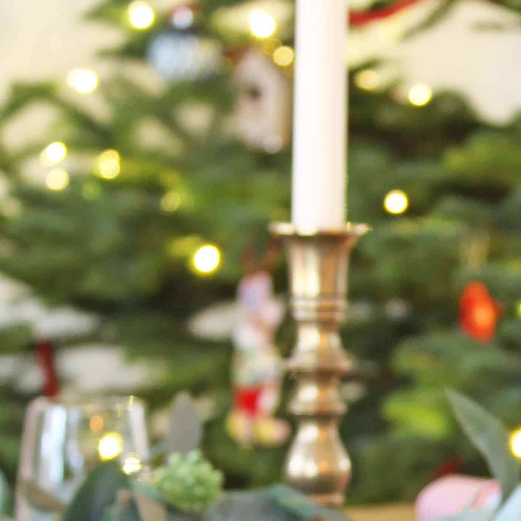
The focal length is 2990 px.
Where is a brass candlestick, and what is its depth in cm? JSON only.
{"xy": [319, 358], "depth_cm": 149.7}
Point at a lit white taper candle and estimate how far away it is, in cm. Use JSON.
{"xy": [321, 51], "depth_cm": 149.0}
